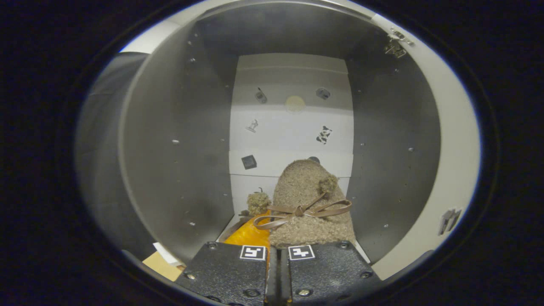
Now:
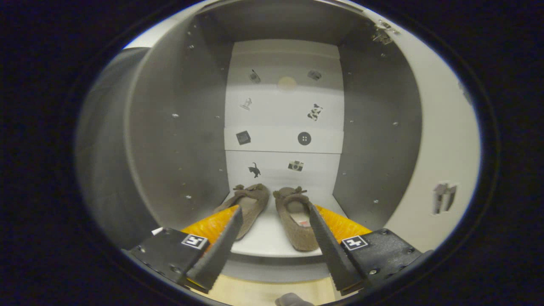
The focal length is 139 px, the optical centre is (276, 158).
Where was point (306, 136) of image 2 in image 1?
[315, 160]
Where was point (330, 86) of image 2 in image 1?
[339, 106]
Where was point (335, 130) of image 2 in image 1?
[344, 153]
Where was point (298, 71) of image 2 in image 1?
[306, 90]
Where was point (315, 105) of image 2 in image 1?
[324, 127]
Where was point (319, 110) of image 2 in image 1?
[328, 133]
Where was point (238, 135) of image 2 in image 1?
[243, 159]
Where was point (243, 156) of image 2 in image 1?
[249, 181]
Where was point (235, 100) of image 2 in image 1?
[240, 122]
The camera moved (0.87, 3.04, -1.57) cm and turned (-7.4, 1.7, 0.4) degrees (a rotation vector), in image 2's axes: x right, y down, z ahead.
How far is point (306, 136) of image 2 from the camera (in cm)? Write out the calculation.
Match in image 1: (315, 160)
Lens distortion: small
Corrected for the turn = (315, 160) rotated by (7.4, -1.7, -0.4) degrees = (311, 142)
Parallax in y = 142 - 136 = 6 px, too small to triangulate
Estimated depth ~ 37.6 cm
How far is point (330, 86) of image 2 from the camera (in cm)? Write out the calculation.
Match in image 1: (339, 106)
Lens distortion: too large to triangulate
Estimated depth ~ 33.9 cm
